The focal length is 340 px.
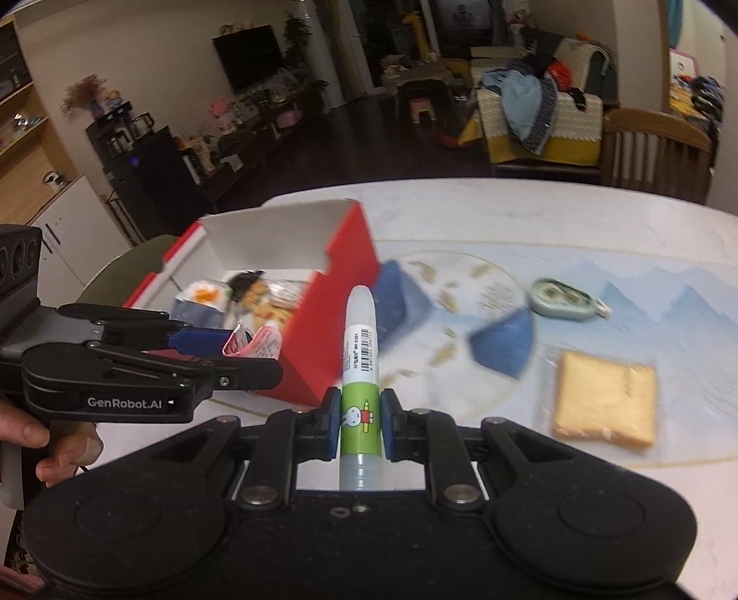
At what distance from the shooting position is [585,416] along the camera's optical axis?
0.765 ft

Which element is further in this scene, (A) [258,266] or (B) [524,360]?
(A) [258,266]

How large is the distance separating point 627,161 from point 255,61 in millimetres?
3666

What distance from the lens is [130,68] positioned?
1.610 meters

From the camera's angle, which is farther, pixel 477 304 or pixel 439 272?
pixel 439 272

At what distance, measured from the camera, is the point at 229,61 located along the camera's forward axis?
2.529m

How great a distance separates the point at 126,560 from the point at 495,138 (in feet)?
6.562

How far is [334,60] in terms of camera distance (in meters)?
3.641

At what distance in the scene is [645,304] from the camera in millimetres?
302

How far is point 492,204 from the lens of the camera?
0.493 metres

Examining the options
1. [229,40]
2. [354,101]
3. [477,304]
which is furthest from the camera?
[354,101]

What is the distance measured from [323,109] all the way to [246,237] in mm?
4211

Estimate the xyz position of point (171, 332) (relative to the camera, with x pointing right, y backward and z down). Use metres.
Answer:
(-0.127, -0.204, 0.010)

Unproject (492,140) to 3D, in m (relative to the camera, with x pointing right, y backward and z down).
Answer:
(0.711, -1.606, -0.962)

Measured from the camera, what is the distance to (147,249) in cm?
71.1

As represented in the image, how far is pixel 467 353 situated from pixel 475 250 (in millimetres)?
163

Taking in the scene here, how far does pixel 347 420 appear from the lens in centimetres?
12.6

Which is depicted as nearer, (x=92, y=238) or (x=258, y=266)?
(x=258, y=266)

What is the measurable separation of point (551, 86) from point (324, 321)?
182.3cm

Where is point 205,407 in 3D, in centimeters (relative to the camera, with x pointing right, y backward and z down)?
(-18.7, -37.2, 10.8)

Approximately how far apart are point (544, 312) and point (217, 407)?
1.250 feet

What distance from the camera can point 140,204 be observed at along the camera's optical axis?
1867mm

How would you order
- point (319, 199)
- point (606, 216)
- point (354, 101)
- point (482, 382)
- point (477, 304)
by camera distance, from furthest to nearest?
1. point (354, 101)
2. point (319, 199)
3. point (606, 216)
4. point (477, 304)
5. point (482, 382)
